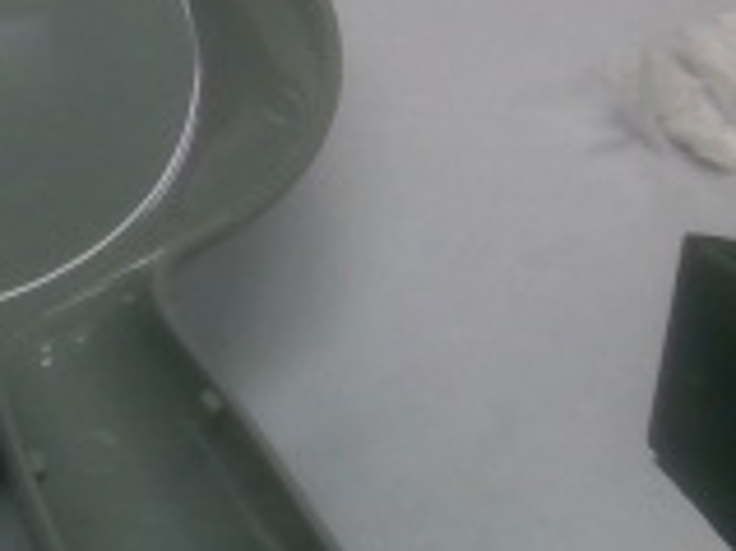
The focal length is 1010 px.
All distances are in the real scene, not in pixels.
A straight line from pixel column 604, row 108 to pixel column 113, row 525 would be 181mm long.
The z-distance from the camera to pixel column 604, row 108 is 256mm.
For pixel column 354, row 252 versus pixel column 113, row 525, the deeper object is pixel column 354, row 252.
Comparing pixel column 381, row 182 and pixel column 368, row 511, the more distant object is pixel column 381, row 182.
